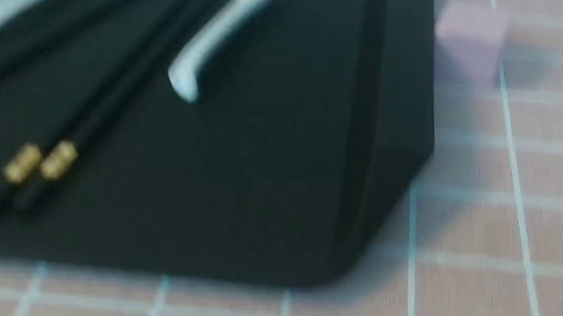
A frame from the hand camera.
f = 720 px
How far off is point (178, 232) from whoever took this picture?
30.4 cm
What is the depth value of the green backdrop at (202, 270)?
I can't spot any green backdrop.
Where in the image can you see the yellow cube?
I don't see any yellow cube in this image.
